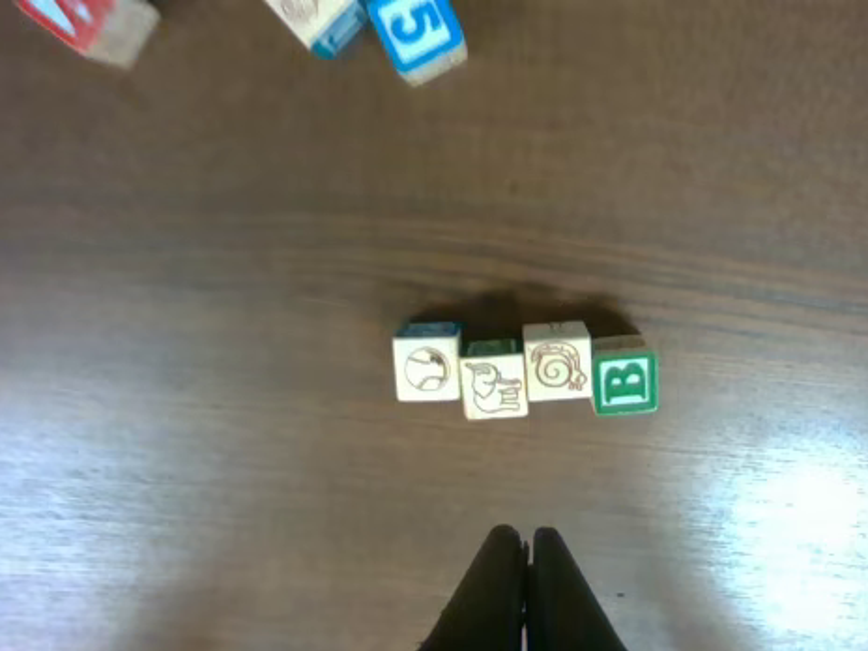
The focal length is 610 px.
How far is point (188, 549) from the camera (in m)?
0.34
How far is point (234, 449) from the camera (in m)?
0.32
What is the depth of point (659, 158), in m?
0.29
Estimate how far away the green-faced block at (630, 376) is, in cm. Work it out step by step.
Actual size ≈ 2.9 cm
Edges: (593, 376), (657, 376)
Size in the image = 657 - 593 = 64 px
Depth = focal length × actual size / size in the image = 610 × 2.9 / 64 = 27.6 cm
